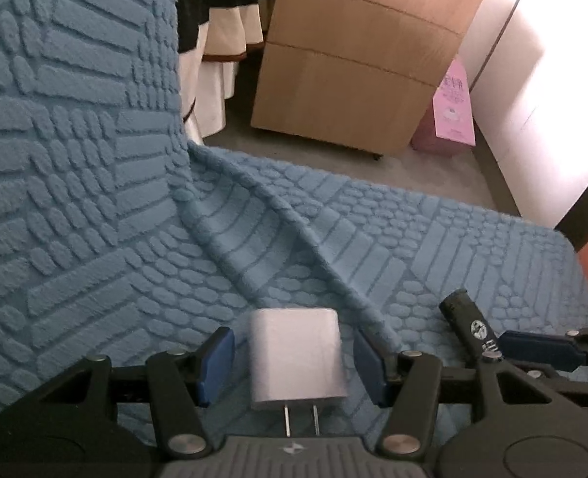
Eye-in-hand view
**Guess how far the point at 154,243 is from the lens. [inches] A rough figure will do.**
Estimated at 7 in.

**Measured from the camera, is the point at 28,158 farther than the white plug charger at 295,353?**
No.

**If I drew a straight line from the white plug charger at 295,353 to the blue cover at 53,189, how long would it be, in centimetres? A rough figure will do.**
12 cm or so.

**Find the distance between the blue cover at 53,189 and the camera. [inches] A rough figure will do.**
Maybe 4 in.

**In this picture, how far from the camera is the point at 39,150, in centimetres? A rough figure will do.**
Approximately 10 cm.

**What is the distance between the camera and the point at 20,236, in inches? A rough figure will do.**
The point at 20,236 sits about 4 in away.

